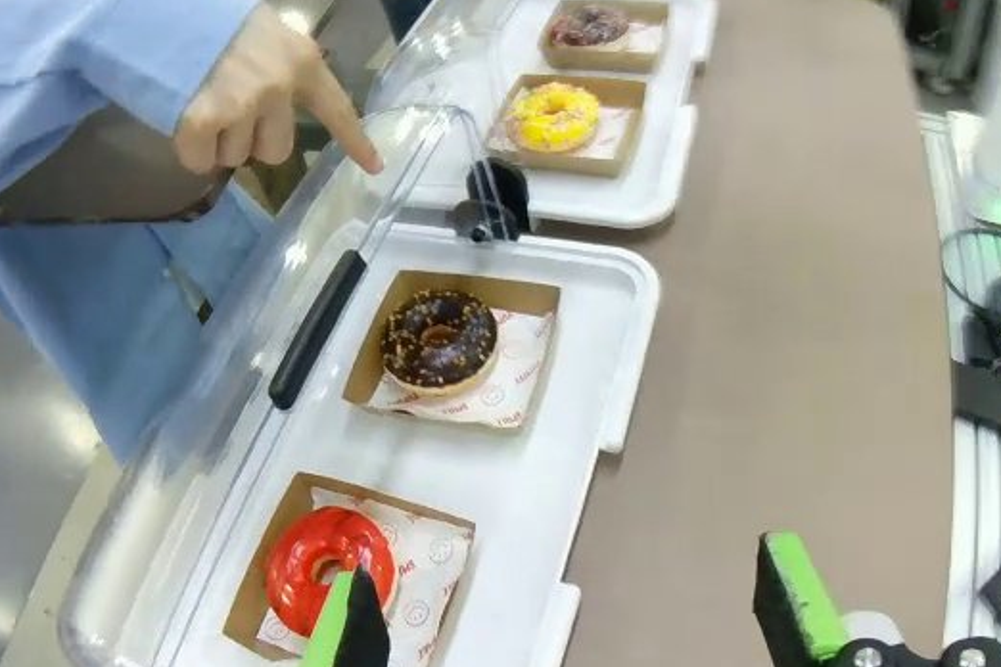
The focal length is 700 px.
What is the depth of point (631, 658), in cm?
41.0
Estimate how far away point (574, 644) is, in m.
0.420
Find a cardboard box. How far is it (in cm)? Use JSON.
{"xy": [614, 92], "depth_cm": 69.6}
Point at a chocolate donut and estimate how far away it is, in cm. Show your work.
Position in the image: (440, 338)
Opposite edges: (382, 343), (495, 343)
Size in pixels = 495 − 382 = 113 px
True size ≈ 8.8 cm
Depth = focal length × true size / size in pixels = 700 × 8.8 / 113 = 54.5 cm
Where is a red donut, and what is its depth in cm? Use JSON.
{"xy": [328, 539], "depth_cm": 44.4}
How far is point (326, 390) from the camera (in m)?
0.551
